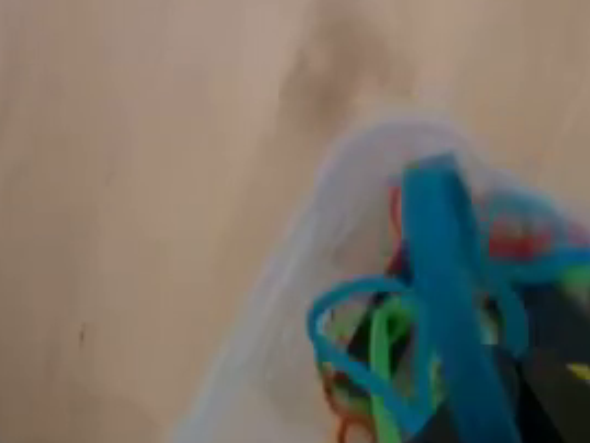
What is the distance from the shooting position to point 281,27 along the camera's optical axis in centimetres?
27.0

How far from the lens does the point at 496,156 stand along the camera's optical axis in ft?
0.861

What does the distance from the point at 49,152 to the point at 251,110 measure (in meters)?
0.077

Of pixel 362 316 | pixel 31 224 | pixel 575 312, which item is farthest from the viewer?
pixel 31 224

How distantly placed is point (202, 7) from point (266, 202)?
0.075 m

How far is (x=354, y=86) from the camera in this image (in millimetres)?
268

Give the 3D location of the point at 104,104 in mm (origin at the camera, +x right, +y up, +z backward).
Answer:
(-69, 43, -283)

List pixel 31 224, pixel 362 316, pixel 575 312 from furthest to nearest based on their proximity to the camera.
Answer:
pixel 31 224 → pixel 362 316 → pixel 575 312

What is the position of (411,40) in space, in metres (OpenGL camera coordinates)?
(0.044, 0.067, -0.263)

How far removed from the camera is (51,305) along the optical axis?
29.4 cm

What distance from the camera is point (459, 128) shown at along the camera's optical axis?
26.4 cm

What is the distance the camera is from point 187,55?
0.276 meters

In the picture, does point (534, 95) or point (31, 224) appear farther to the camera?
point (31, 224)

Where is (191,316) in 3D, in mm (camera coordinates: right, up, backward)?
(-38, -37, -286)

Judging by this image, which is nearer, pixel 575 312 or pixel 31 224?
pixel 575 312

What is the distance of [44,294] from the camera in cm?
29.4

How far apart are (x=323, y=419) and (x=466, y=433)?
0.218 metres

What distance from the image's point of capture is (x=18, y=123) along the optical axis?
28.8 cm

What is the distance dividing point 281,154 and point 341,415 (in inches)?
4.11

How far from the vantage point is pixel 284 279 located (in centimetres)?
27.9

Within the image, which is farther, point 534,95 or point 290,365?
point 290,365

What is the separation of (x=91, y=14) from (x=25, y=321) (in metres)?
0.120

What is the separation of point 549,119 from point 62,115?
18.2cm
